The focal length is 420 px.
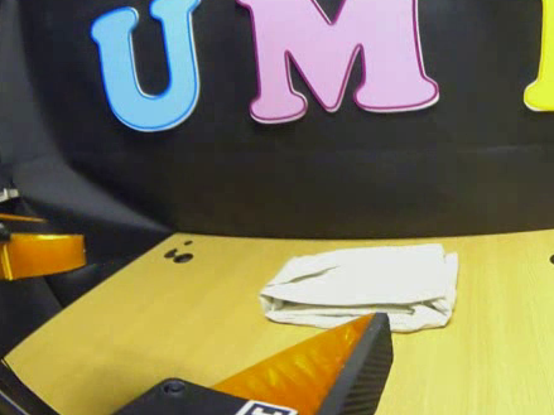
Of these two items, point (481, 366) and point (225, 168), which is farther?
point (225, 168)

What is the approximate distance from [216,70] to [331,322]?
568mm

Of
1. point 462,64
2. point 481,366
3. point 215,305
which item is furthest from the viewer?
point 215,305

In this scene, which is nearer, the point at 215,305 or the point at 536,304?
the point at 536,304

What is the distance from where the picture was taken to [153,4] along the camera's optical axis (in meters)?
0.781

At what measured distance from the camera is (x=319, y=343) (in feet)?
0.450

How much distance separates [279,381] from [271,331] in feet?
1.786

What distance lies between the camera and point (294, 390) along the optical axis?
0.363ft

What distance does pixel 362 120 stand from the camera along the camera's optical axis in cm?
71.2

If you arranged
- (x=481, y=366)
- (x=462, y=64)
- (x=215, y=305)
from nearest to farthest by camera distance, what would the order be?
(x=481, y=366)
(x=462, y=64)
(x=215, y=305)

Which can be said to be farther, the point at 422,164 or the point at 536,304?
the point at 422,164

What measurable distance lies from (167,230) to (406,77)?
2.602 feet

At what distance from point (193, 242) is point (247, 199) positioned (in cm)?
24.4

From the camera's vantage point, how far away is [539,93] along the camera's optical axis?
541 millimetres

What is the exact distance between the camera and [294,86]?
73.6cm

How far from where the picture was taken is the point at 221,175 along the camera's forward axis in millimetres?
918

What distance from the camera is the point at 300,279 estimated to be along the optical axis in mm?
723

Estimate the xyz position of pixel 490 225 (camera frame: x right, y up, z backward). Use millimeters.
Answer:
(421, -49, -728)

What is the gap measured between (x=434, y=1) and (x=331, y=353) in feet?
2.157

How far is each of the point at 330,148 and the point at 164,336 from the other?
510 mm

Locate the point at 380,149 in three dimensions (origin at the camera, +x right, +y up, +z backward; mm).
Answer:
(193, 123, -728)

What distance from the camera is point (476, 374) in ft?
1.397

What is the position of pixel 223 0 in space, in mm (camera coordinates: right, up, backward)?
(-148, 435, -716)
